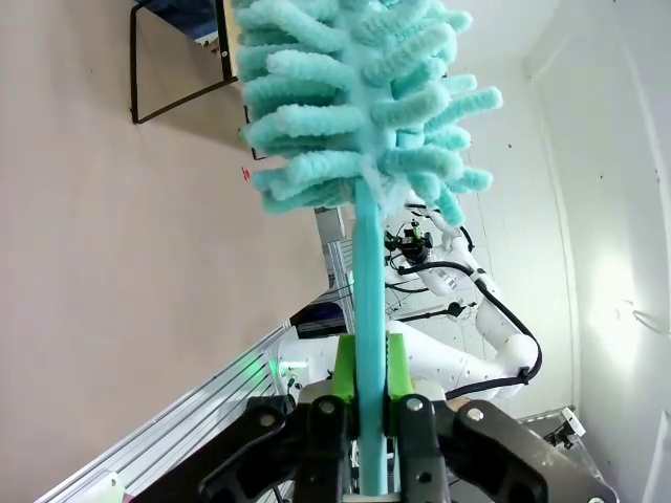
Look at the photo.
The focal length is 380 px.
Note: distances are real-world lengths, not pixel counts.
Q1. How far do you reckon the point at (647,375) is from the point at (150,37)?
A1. 304.1 cm.

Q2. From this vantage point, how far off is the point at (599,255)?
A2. 258.7 cm.

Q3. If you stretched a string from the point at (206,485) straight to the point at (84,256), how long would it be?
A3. 35.5 cm.

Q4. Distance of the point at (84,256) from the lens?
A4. 33.7 cm.

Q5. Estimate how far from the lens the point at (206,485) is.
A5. 7.5 cm.

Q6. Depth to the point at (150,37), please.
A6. 48.3 cm.

